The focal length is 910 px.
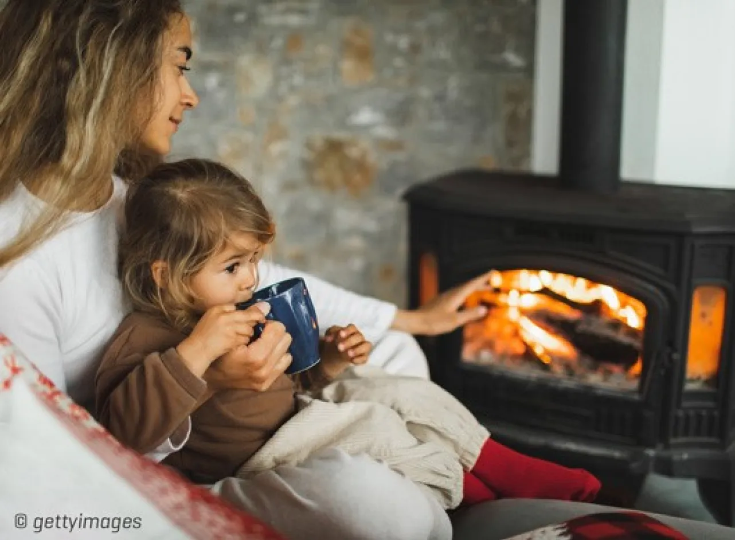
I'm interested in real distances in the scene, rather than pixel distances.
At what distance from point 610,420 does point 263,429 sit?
1.06 metres

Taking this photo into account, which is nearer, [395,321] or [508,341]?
[395,321]

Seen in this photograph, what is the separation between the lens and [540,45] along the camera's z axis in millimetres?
2348

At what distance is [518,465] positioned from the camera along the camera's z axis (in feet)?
4.63

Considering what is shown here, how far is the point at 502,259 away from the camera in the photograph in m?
2.11

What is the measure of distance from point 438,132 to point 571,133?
0.67 metres

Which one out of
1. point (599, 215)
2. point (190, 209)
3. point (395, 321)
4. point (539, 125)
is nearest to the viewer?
point (190, 209)

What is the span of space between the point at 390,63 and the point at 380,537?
6.21ft

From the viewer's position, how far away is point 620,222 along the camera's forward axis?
1928mm

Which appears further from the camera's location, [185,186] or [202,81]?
[202,81]

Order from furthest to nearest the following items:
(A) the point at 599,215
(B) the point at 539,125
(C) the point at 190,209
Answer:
1. (B) the point at 539,125
2. (A) the point at 599,215
3. (C) the point at 190,209

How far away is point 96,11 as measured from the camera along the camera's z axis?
1.19m

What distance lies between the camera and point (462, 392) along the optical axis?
7.45 feet

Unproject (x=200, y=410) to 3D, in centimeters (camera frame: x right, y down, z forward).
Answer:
(-24, 20, 128)

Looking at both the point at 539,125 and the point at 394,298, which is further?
the point at 394,298

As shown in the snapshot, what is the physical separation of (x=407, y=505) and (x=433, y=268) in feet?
4.04

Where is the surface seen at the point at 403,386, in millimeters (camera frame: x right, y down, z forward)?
(56, 179, 1387)

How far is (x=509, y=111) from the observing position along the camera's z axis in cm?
264

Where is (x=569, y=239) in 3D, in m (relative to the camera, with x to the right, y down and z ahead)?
(0.45, -0.07, 2.02)

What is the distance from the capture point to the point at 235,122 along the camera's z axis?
2.83 metres

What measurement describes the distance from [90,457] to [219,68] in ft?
6.92

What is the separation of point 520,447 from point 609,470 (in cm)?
21

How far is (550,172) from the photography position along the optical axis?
240 cm
